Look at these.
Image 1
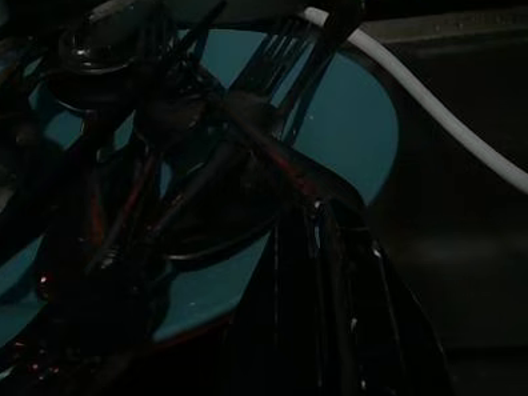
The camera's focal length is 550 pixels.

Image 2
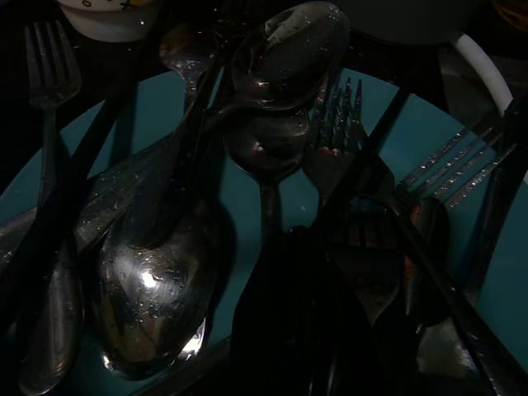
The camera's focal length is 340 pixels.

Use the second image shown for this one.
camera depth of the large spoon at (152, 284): 11 cm
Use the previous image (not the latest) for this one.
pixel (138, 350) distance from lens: 10 cm
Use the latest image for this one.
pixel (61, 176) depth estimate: 13 cm
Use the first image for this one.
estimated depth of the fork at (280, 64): 25 cm
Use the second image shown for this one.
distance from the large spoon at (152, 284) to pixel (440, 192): 12 cm
